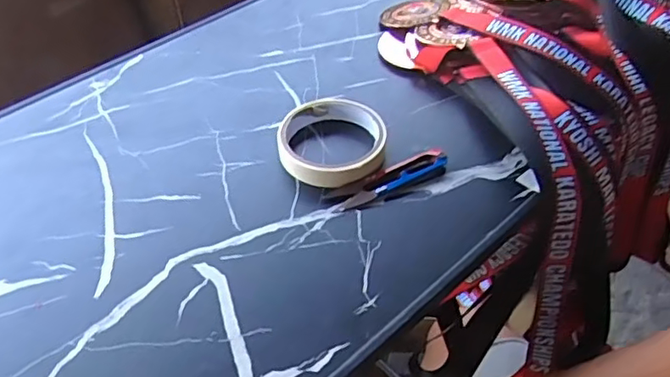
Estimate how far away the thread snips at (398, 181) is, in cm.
45.4
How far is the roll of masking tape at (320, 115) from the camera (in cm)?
47.8
